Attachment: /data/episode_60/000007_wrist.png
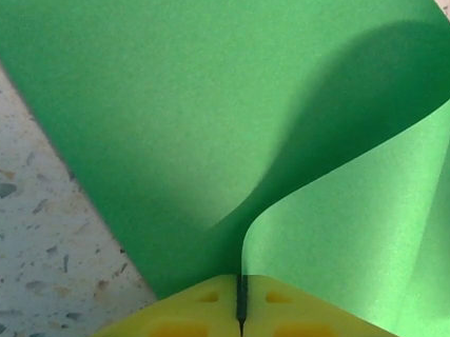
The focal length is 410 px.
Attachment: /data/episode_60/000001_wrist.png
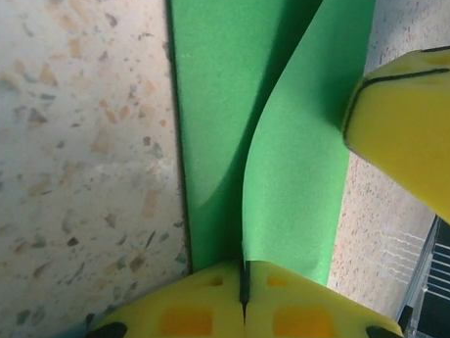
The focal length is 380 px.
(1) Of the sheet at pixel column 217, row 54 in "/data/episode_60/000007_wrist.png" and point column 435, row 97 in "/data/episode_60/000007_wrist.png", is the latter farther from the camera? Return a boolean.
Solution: true
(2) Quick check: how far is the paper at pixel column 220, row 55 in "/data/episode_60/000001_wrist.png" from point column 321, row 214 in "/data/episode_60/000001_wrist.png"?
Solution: 6.7 cm
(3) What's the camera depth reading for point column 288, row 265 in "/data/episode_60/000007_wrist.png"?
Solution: 10.0 cm
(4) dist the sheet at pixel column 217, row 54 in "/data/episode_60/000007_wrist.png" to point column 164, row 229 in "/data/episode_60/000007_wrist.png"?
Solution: 4.0 cm
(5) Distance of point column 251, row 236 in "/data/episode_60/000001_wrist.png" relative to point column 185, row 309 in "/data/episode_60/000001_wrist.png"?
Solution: 3.1 cm
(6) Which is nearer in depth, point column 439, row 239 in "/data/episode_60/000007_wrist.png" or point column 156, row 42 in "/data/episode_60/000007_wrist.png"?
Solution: point column 156, row 42 in "/data/episode_60/000007_wrist.png"
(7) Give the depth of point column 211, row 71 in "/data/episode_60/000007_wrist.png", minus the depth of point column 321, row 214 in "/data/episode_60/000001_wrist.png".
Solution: -3.2 cm
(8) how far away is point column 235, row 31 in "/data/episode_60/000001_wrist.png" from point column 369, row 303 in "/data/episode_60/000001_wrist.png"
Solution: 26.2 cm
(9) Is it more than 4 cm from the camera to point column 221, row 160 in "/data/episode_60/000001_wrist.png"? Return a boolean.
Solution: true
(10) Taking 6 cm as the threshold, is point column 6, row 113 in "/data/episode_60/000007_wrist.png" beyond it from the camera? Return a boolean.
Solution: true
